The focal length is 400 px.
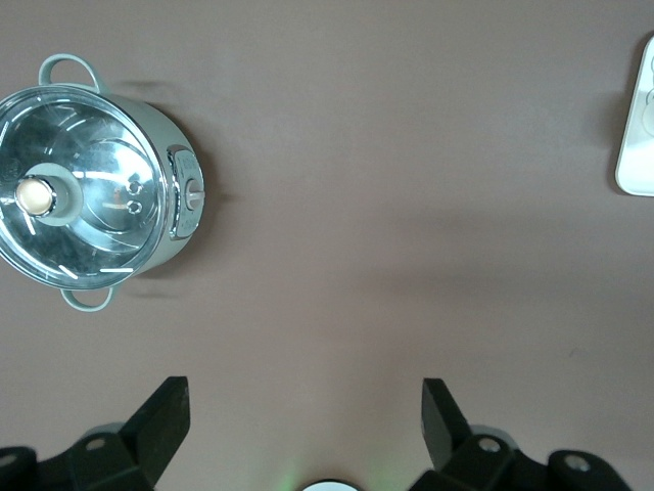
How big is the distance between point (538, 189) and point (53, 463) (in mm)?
617

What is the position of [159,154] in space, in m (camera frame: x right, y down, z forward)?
(-0.198, -0.110, 0.457)

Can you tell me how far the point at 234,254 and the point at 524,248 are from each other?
440 millimetres

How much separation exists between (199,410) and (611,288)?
0.69 m

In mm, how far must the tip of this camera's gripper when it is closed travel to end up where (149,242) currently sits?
384

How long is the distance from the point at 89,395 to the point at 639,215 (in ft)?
3.02

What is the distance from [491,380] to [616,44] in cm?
51.4

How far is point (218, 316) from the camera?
634mm

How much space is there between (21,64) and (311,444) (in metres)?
0.73

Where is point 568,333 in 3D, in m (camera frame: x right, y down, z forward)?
(0.374, 0.132, 0.616)

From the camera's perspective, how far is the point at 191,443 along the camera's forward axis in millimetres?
685

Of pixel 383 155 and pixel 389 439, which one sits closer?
pixel 383 155

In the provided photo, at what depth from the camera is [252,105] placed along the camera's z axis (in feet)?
1.85

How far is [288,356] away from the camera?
643 millimetres

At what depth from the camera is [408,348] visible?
24.85 inches

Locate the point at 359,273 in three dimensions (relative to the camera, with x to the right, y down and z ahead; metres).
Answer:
(0.044, 0.036, 0.609)

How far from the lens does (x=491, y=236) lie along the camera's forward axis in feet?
1.93

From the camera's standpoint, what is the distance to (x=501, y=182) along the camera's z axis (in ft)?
1.88

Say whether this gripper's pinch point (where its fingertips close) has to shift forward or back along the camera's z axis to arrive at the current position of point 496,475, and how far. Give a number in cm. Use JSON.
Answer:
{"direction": "back", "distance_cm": 7.2}

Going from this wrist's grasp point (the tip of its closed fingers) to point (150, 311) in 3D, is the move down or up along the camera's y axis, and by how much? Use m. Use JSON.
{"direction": "down", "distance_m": 0.037}

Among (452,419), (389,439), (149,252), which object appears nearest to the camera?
(452,419)

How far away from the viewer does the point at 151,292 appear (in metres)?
0.63

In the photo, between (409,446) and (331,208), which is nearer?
(331,208)

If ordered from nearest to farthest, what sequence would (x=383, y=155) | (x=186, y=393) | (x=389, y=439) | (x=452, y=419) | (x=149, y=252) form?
1. (x=452, y=419)
2. (x=186, y=393)
3. (x=149, y=252)
4. (x=383, y=155)
5. (x=389, y=439)

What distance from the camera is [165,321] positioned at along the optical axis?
639 mm

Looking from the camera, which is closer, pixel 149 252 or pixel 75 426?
pixel 149 252

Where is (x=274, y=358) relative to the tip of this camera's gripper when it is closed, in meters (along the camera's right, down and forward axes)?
(-0.081, 0.115, 0.481)
